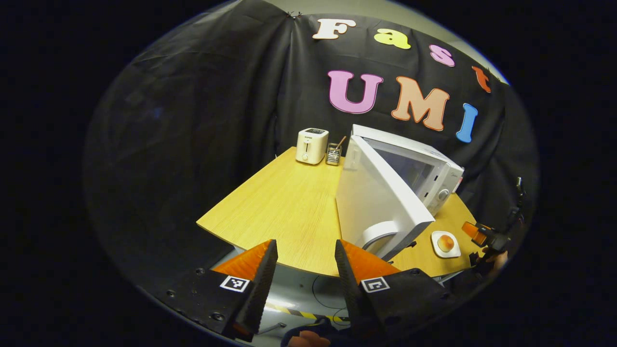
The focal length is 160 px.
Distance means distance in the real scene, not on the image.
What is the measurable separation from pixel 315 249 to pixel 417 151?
16.96 inches

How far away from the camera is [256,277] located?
0.254 ft

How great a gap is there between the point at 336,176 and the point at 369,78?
65.8cm

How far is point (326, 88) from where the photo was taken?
0.756 m

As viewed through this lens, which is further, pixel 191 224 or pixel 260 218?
pixel 191 224

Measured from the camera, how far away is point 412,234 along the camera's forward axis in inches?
5.05

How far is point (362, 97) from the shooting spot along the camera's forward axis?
72.0 centimetres

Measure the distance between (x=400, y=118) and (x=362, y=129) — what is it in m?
0.394

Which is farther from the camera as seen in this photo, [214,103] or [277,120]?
[277,120]

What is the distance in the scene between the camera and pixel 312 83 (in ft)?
2.472

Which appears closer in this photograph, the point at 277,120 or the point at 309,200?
the point at 309,200

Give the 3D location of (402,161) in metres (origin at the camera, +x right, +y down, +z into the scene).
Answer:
(0.339, -0.063, 0.478)

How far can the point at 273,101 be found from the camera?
81.1 centimetres

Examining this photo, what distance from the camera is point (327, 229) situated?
389mm

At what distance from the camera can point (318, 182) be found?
23.61 inches

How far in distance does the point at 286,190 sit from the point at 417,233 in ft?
1.460

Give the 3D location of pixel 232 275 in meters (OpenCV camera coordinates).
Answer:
(-0.051, 0.075, 0.074)

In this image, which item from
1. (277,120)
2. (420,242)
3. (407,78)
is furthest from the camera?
(277,120)

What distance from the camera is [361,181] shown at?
11.77 inches

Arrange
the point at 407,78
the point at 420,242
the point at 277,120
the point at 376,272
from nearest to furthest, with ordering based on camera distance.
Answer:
the point at 376,272 → the point at 420,242 → the point at 407,78 → the point at 277,120

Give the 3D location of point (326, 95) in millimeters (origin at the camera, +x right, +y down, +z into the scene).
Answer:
(109, -541, 776)

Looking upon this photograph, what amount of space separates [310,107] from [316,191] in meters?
0.605

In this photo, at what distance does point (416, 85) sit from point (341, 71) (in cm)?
44.9
